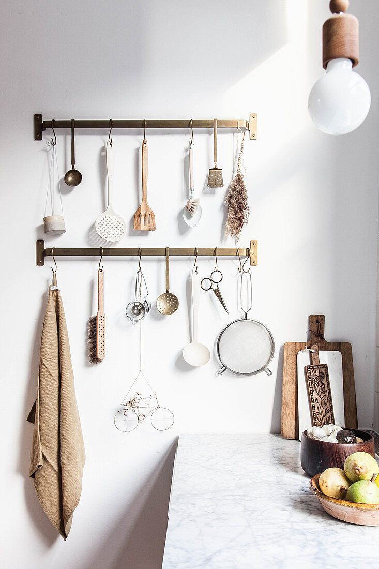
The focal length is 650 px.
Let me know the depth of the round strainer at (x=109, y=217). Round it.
2.2 metres.
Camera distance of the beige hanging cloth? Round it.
2.1 metres.
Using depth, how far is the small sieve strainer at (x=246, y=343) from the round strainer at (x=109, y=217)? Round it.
0.6 metres.
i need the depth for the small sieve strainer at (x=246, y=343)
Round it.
2.2 metres.
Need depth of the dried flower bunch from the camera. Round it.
2.2 metres.
